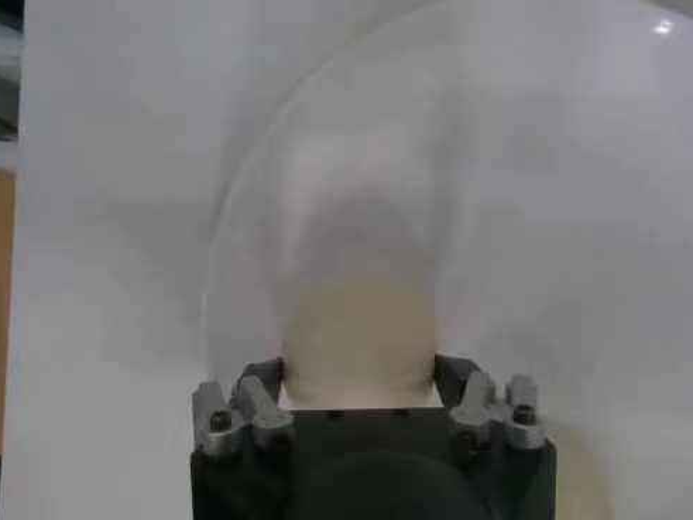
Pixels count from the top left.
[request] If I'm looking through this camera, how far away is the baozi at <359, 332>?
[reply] That's 22.8 cm.
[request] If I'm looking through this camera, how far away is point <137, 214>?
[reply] That's 25.6 cm.
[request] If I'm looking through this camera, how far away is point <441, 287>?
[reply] That's 24.1 cm.
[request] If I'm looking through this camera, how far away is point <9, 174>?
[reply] That's 103.9 cm.
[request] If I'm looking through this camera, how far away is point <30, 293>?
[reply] That's 26.1 cm.
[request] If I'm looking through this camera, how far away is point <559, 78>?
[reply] That's 22.6 cm.
